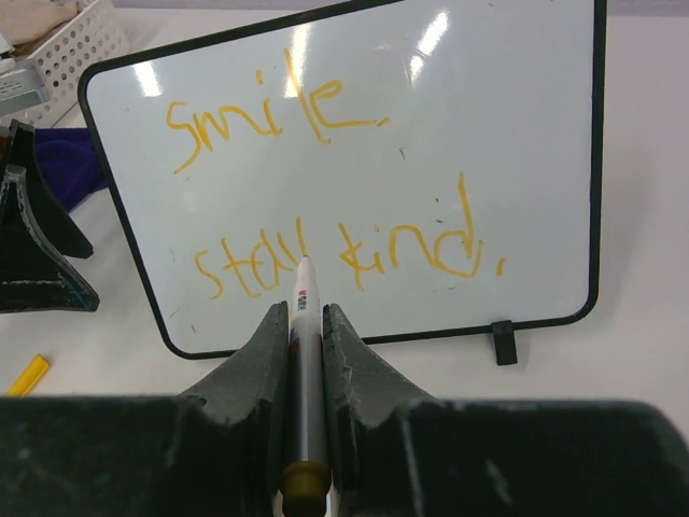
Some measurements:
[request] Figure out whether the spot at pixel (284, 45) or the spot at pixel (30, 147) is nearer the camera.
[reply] Looking at the spot at pixel (30, 147) and the spot at pixel (284, 45), what sits nearer the lens is the spot at pixel (284, 45).
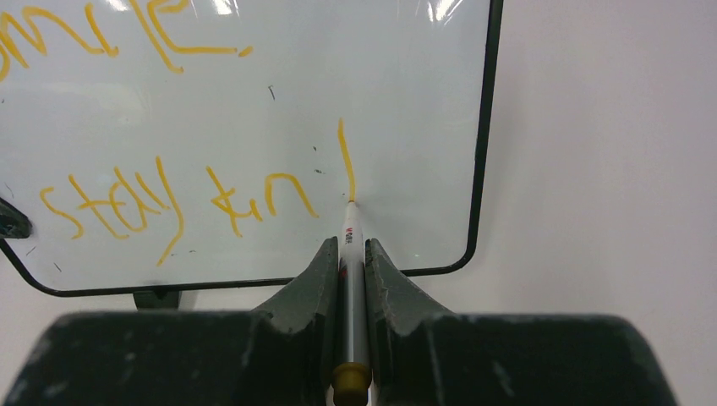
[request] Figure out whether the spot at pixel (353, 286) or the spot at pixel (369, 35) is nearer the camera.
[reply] Looking at the spot at pixel (369, 35) and the spot at pixel (353, 286), what sits nearer the lens is the spot at pixel (353, 286).
